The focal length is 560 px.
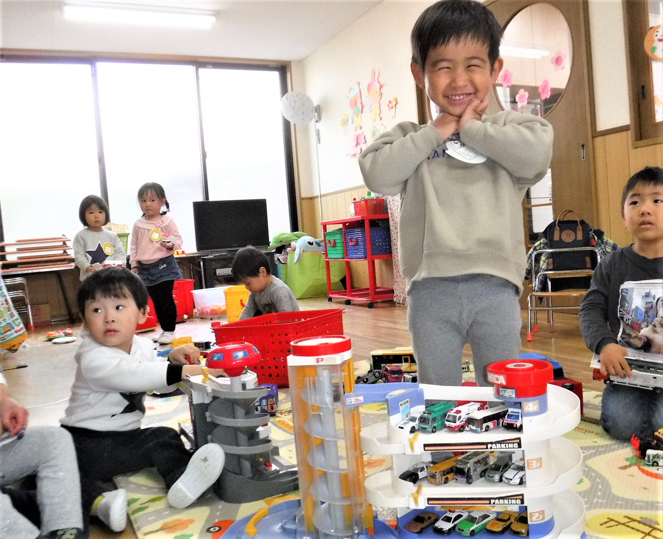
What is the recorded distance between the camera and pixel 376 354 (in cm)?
202

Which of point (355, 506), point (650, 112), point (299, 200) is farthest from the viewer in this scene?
point (299, 200)

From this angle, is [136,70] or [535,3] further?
[136,70]

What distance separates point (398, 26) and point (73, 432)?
13.3 feet

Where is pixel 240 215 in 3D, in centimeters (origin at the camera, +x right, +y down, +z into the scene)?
(-93, -56, 579)

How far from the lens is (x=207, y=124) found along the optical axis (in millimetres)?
6031

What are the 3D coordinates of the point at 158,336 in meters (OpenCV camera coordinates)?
(-1.12, 0.43, 3.64)

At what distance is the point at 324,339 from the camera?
0.92 meters

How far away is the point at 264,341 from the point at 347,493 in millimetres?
1204

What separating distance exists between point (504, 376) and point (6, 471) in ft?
3.04

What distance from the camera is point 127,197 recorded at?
5.72 m

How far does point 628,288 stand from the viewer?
1.44m

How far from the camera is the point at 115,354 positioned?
1331mm

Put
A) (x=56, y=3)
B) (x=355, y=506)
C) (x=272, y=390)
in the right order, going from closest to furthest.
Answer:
(x=355, y=506) → (x=272, y=390) → (x=56, y=3)

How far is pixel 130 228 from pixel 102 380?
15.8ft

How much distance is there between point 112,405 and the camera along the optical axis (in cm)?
134

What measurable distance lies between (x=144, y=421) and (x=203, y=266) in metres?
3.74

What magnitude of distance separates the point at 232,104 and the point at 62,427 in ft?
17.7

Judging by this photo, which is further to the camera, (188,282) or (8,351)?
(188,282)

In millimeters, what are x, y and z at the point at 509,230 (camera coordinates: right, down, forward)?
(350, -76, 1103)

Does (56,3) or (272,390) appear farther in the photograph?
(56,3)

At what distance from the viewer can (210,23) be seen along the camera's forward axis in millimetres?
4918

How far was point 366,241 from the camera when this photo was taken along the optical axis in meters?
4.41
